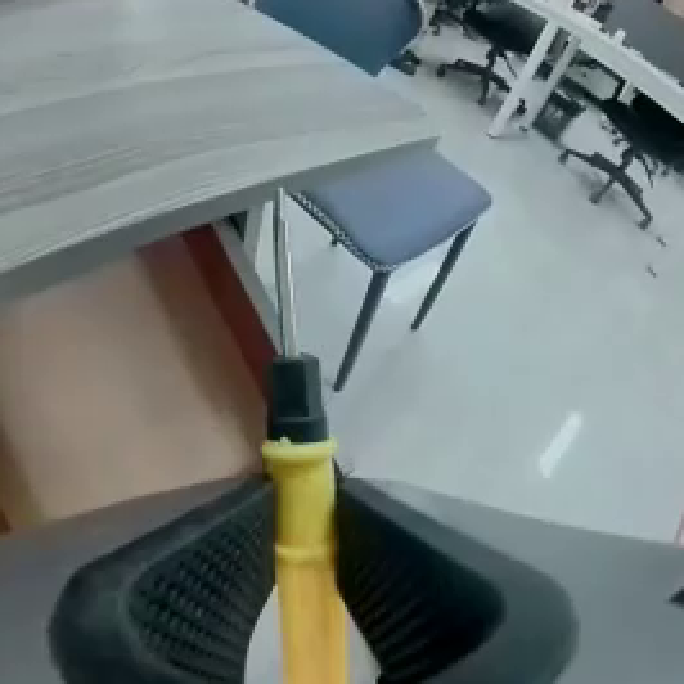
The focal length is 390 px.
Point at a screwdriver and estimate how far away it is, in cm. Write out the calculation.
Pixel: (299, 448)
Endpoints: (266, 463), (333, 459)
Size in the image = √((333 - 266)² + (463 - 459)²) = 67 px
Physical size ≈ 2.0 cm
Depth = focal length × physical size / size in the image = 390 × 2.0 / 67 = 11.6 cm
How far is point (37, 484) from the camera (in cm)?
19.0
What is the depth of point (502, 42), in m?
1.95
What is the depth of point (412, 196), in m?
0.69
